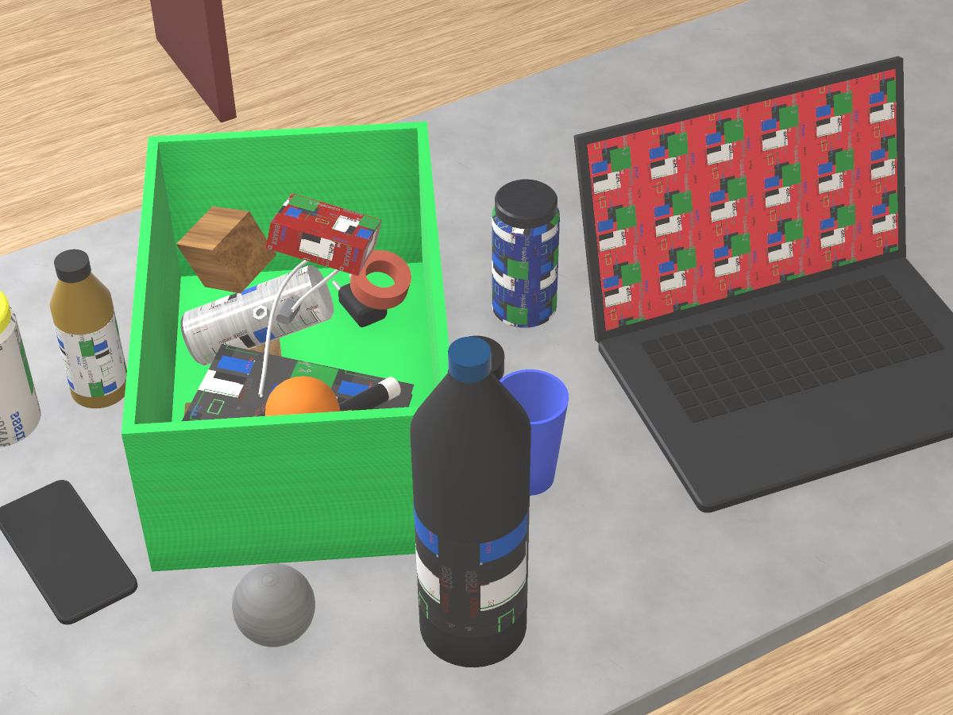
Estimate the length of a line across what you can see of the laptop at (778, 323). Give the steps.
True size ≈ 35.7 cm
Opposite edges: (724, 99), (817, 478)
Size in pixels = √((817 − 724)² + (478 − 99)²) = 390 px
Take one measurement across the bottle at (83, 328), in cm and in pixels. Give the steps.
True size ≈ 5.4 cm
Opposite edges: (56, 335), (116, 321)
Size in pixels = √((116 − 56)² + (335 − 321)²) = 62 px
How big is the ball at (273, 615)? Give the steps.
True size ≈ 6.5 cm
Opposite edges: (273, 563), (273, 646)
Size in pixels = 646 − 563 = 83 px
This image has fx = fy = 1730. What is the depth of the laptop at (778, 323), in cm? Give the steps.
Depth = focal length × true size / size in pixels = 1730 × 35.7 / 390 = 158.4 cm
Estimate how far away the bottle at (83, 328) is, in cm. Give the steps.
Depth = focal length × true size / size in pixels = 1730 × 5.4 / 62 = 150.7 cm
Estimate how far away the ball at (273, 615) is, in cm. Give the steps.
Depth = focal length × true size / size in pixels = 1730 × 6.5 / 83 = 135.5 cm
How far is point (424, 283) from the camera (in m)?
1.703
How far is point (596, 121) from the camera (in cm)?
190.2
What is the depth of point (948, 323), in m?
1.649
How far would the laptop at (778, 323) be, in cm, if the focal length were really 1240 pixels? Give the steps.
Depth = focal length × true size / size in pixels = 1240 × 35.7 / 390 = 113.5 cm
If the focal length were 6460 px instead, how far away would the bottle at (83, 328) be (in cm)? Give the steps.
Depth = focal length × true size / size in pixels = 6460 × 5.4 / 62 = 562.6 cm
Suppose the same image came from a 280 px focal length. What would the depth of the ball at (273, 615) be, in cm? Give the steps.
Depth = focal length × true size / size in pixels = 280 × 6.5 / 83 = 21.9 cm
